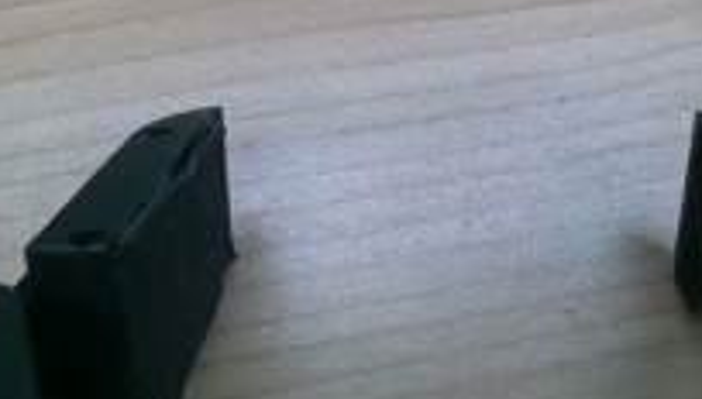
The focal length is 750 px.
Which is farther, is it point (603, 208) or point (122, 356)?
point (603, 208)

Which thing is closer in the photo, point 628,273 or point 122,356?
point 122,356

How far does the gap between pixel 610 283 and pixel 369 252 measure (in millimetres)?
35

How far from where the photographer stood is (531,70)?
0.398ft

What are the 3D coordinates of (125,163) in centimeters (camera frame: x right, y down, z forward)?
(-2.3, -0.4, 7.9)

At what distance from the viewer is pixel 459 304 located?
0.349 ft

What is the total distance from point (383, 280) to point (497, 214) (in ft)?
0.065

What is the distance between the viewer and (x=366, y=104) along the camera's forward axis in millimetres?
120

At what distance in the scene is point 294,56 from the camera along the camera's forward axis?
12.4 centimetres

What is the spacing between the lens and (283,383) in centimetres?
10.3

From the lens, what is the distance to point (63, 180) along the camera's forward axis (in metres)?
0.116

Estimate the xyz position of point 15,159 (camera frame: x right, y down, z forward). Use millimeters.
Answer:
(-52, -6, 118)

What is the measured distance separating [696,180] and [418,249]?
0.130 ft

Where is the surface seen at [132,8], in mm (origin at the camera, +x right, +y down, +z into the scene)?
(-38, -33, 129)

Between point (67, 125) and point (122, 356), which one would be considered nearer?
point (122, 356)

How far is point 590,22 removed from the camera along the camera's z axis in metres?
0.125

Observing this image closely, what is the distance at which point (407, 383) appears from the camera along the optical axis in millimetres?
102

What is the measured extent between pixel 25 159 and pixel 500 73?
0.076m

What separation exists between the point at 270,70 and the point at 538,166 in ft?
0.151

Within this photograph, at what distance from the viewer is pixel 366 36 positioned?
125mm

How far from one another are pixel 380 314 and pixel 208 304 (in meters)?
0.027
